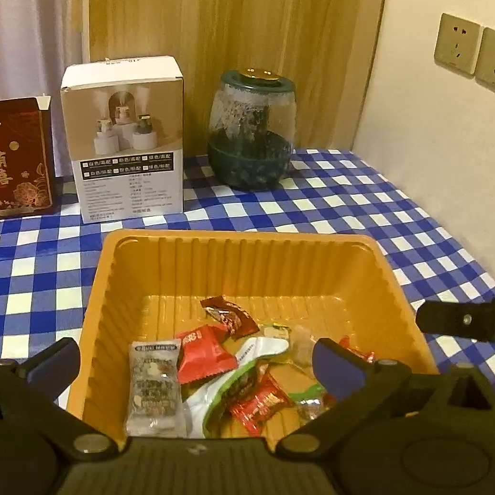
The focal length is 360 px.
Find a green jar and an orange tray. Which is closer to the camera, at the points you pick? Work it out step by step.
Green jar: at (252, 131), depth ~ 45.4 cm
Orange tray: at (245, 258), depth ~ 34.7 cm
Comparison: 34.7 < 45.4
Closer to the camera: orange tray
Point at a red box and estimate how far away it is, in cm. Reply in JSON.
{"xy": [7, 158], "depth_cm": 39.0}
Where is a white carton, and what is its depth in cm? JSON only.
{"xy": [129, 138], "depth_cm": 38.9}
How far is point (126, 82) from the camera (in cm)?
34.4
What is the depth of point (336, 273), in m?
0.358
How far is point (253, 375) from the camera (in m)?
0.277
